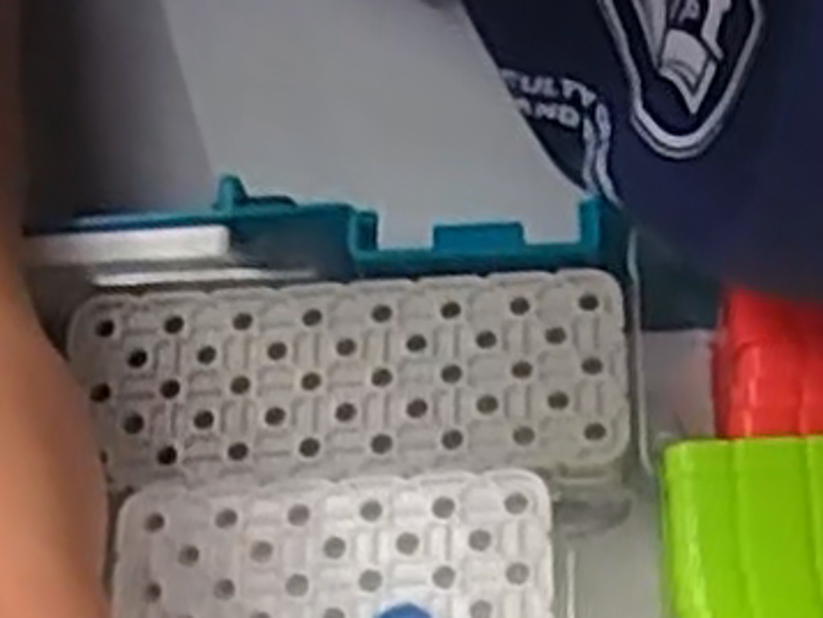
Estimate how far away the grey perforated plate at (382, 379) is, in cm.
28.3
